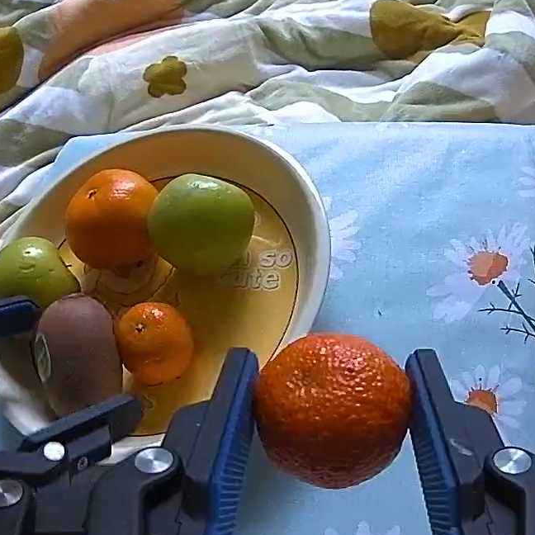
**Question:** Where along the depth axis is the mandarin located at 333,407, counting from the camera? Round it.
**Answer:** About 10 cm.

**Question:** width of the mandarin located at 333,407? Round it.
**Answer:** About 3 cm.

